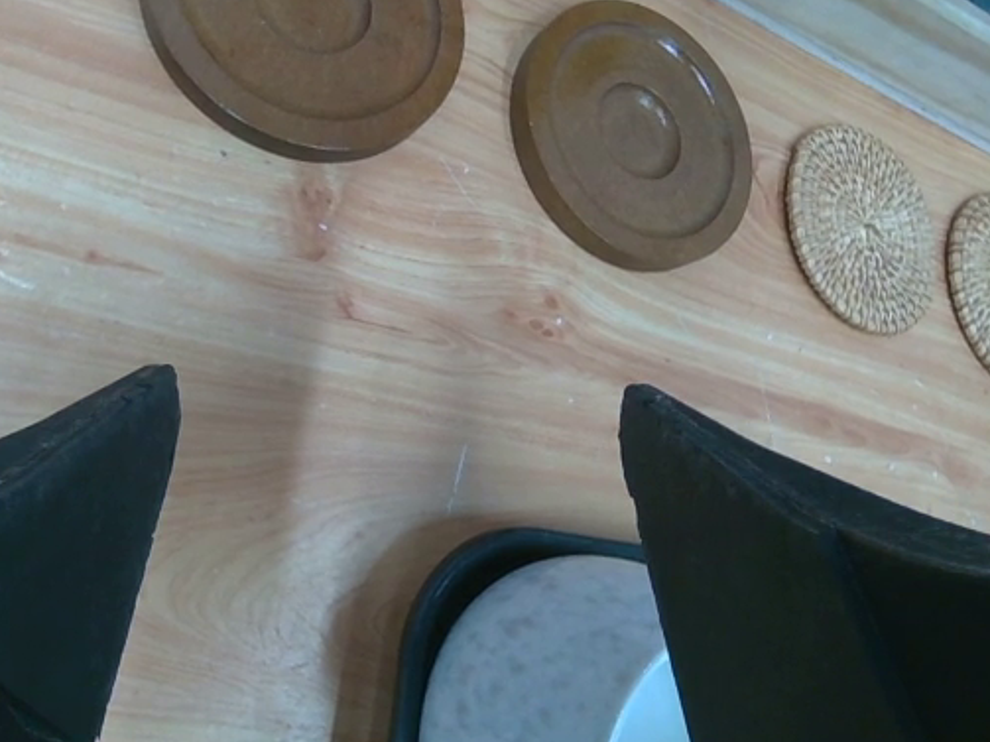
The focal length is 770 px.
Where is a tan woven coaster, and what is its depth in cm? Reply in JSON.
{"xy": [857, 213], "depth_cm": 34.6}
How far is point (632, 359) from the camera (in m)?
0.285
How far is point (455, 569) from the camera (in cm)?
21.9
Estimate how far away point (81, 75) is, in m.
0.224
